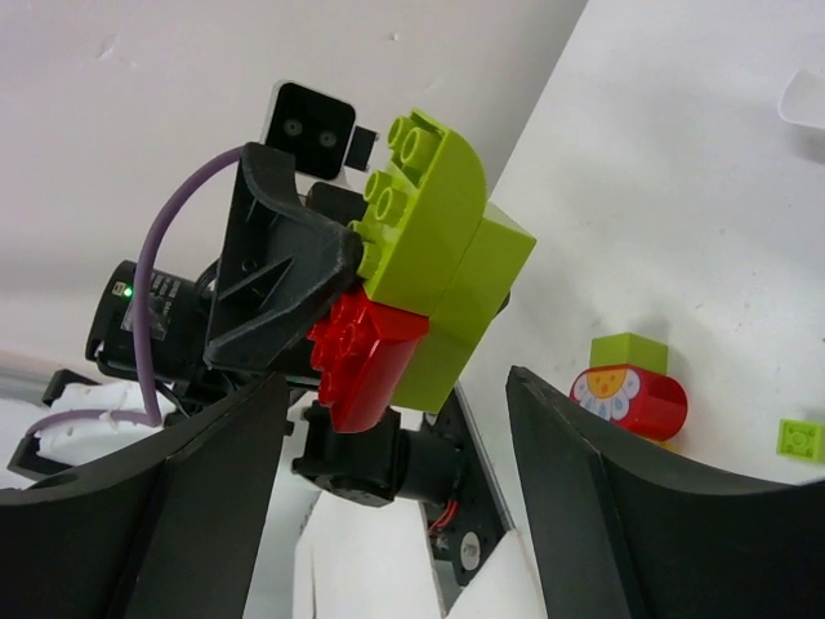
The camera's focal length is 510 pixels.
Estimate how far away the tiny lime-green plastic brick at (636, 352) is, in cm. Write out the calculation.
Actual size ~ 4.3 cm
Edge pixels: (591, 348), (666, 355)
Size in pixels = sqrt((666 - 591)**2 + (355 - 348)**2) = 75 px
Depth = focal length * actual size / size in pixels = 510 * 4.3 / 75 = 29.2 cm
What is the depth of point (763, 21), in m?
0.304
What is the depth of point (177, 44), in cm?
52.9
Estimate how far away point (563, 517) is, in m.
0.094
